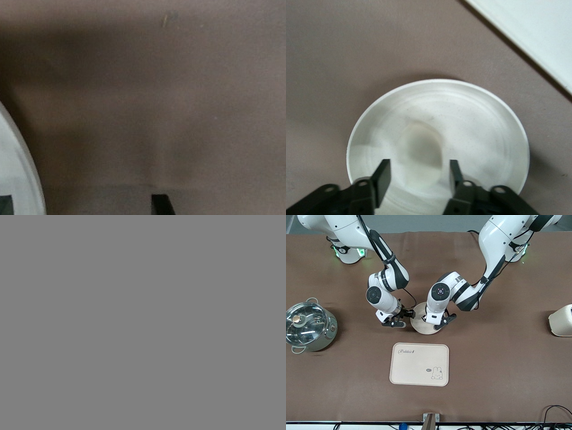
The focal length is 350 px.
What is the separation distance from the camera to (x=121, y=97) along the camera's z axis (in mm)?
149

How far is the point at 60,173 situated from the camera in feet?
0.545

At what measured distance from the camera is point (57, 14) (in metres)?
0.142

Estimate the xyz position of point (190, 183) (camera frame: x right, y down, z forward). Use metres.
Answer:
(0.020, 0.032, 0.156)

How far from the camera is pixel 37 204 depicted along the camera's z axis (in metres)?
0.163

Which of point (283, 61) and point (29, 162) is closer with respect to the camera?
point (283, 61)

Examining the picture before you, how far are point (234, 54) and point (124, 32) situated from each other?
1.71 inches

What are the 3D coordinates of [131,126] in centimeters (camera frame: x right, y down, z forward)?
(-0.5, 0.8, 15.3)

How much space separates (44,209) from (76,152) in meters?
0.031

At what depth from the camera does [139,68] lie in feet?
0.473

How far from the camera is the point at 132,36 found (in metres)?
0.140

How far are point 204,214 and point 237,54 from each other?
72mm

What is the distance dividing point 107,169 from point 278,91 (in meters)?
0.079

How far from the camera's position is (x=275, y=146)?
145mm

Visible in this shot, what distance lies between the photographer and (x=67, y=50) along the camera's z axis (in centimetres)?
14.6

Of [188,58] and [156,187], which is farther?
[156,187]

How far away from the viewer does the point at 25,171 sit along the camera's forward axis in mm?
161

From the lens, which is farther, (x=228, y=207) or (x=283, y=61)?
(x=228, y=207)

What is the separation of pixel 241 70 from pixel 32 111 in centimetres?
9.2

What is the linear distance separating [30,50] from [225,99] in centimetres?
8.5

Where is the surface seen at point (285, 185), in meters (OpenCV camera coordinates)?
(0.057, 0.031, 0.150)
